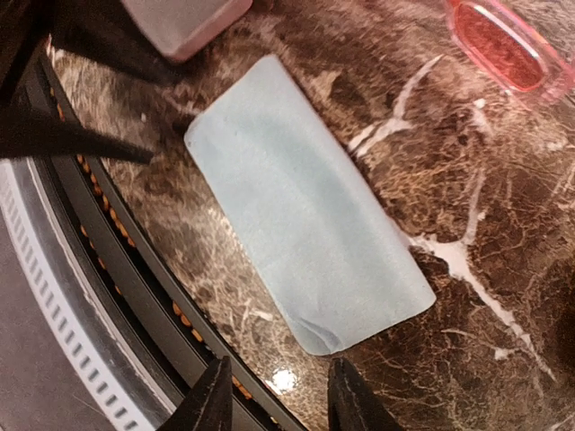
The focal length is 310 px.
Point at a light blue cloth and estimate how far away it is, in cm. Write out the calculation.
Position in the image: (342, 278)
Edges: (242, 245), (359, 174)
Span in pixels = sqrt((359 - 242)**2 + (245 - 174)**2) = 137 px
Actual span ~ 6.4 cm
Depth = focal length * actual span / span in pixels = 310 * 6.4 / 137 = 14.5 cm
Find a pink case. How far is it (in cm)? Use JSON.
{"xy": [178, 27], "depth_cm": 16.5}
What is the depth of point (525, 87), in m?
0.115
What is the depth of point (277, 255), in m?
0.143
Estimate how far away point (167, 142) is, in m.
0.162
